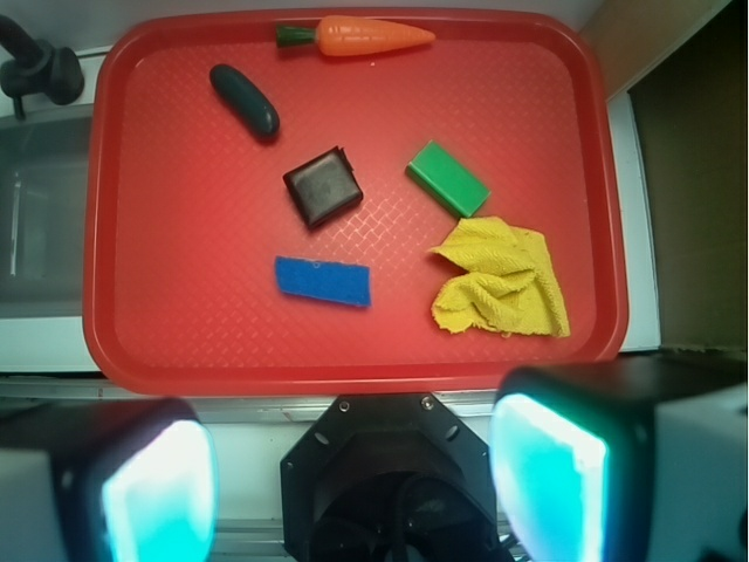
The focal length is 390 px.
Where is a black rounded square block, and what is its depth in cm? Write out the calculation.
Location: (323, 185)
Edge pixels: (295, 203), (352, 173)
Size in pixels = sqrt((352 - 295)^2 + (203 - 173)^2) = 64 px
Real size ≈ 4.6 cm
Depth = focal length * real size / size in pixels = 390 * 4.6 / 64 = 28.0 cm
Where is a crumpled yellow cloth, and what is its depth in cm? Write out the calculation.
Location: (500, 278)
Edge pixels: (500, 334), (502, 220)
Size in pixels = sqrt((502 - 500)^2 + (334 - 220)^2) = 114 px
Real size ≈ 8.4 cm
Depth = focal length * real size / size in pixels = 390 * 8.4 / 114 = 28.7 cm
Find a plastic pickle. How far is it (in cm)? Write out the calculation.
Location: (246, 103)
Edge pixels: (234, 111), (259, 89)
Size in pixels = sqrt((259 - 234)^2 + (111 - 89)^2) = 33 px
Real size ≈ 2.6 cm
Depth = focal length * real size / size in pixels = 390 * 2.6 / 33 = 30.7 cm
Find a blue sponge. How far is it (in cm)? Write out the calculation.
Location: (323, 281)
Edge pixels: (277, 276), (369, 287)
Size in pixels = sqrt((369 - 277)^2 + (287 - 276)^2) = 93 px
Real size ≈ 6.7 cm
Depth = focal length * real size / size in pixels = 390 * 6.7 / 93 = 28.1 cm
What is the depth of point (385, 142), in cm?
30.2
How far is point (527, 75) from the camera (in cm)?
31.2
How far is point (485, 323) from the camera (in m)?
0.286
